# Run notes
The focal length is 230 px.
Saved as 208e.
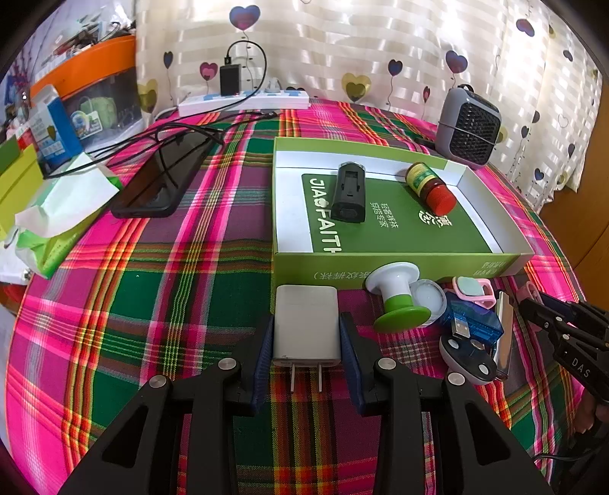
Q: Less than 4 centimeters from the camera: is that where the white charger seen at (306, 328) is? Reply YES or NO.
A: NO.
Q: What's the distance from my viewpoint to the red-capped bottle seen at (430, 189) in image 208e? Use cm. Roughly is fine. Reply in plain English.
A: Close to 19 centimeters.
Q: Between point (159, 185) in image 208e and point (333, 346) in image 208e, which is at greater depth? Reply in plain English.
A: Point (159, 185) in image 208e is more distant.
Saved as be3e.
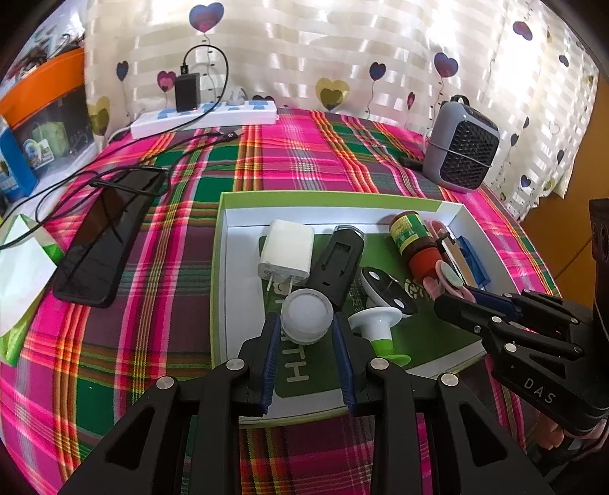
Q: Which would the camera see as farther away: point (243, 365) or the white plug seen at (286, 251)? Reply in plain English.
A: The white plug seen at (286, 251) is more distant.
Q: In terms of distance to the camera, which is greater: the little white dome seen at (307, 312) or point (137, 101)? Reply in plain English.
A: The farther one is point (137, 101).
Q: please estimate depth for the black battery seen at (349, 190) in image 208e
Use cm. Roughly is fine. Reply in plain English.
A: It's 18 centimeters away.
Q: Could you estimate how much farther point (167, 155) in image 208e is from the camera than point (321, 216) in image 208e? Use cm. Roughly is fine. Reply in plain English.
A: Roughly 4 centimeters.
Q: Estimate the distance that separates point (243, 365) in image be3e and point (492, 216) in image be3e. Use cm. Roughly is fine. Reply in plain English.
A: Just about 40 centimeters.
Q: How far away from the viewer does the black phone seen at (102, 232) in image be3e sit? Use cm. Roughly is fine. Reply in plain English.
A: Roughly 15 centimeters from the viewpoint.
